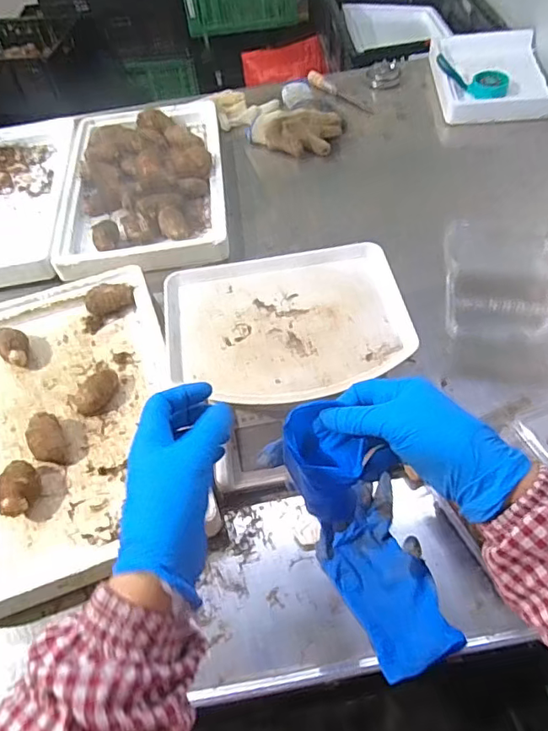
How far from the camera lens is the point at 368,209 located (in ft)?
3.287

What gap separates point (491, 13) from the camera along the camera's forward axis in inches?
58.93

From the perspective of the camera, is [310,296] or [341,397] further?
[310,296]

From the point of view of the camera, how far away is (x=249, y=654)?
0.554 m

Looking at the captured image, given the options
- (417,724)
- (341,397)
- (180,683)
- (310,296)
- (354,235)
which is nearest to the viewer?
(180,683)

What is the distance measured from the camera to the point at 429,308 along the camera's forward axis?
79.3 centimetres

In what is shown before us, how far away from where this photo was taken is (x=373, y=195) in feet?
3.366

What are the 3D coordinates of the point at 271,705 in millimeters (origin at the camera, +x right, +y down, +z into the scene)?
(-6, 730, 1135)

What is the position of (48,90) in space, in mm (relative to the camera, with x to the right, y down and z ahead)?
(-1004, -1221, 2348)

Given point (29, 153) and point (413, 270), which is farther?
point (29, 153)

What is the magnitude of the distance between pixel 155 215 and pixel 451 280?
516 mm

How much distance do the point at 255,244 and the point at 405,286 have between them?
285 millimetres

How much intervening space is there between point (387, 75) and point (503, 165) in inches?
16.14

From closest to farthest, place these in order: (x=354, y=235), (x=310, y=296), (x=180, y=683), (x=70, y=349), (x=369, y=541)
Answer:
(x=180, y=683)
(x=369, y=541)
(x=310, y=296)
(x=70, y=349)
(x=354, y=235)

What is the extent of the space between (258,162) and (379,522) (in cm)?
79.7

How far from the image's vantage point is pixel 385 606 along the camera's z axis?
0.559 meters

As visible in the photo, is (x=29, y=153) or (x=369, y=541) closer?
(x=369, y=541)

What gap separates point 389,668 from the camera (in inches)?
20.60

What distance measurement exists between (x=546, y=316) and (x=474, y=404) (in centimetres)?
19.7

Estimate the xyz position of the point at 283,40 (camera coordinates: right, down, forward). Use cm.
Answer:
(4.5, -150.6, 245.2)

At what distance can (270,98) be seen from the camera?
1.235 metres

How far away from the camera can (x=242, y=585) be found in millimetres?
594

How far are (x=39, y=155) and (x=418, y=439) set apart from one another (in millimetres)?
1136
